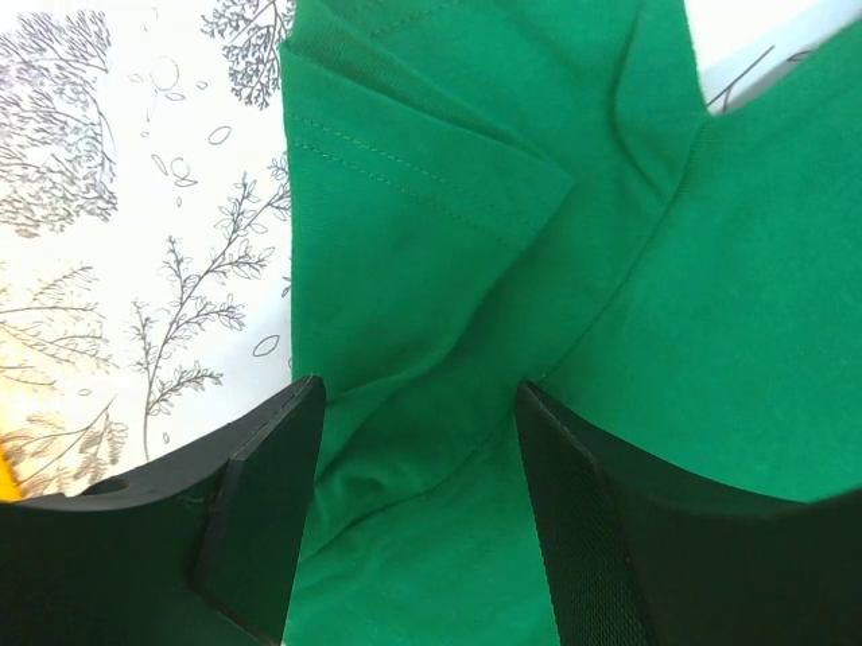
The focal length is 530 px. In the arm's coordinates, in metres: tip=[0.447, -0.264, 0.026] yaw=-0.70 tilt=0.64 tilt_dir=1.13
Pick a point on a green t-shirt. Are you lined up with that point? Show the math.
Green t-shirt: at (528, 205)
Where the gripper would land if lowered vertically: (419, 384)
Error right in the image ≈ 0.029 m
Error up in the image ≈ 0.051 m
Image right, in the arm's axes = (cos(yaw), sin(yaw)) = (cos(-0.70), sin(-0.70)) = (0.765, -0.644)
Image up, in the arm's axes = (-sin(yaw), cos(yaw)) = (0.644, 0.765)
Move = error right * image right + error up * image up = 0.029 * (0.765, -0.644) + 0.051 * (0.644, 0.765) = (0.055, 0.020) m
Goal = tip + move = (0.447, -0.264) + (0.055, 0.020) = (0.502, -0.244) m
Distance to move = sqrt(0.055^2 + 0.020^2) = 0.059 m
Lined up (within 0.02 m)? 0.059 >= 0.02, so no
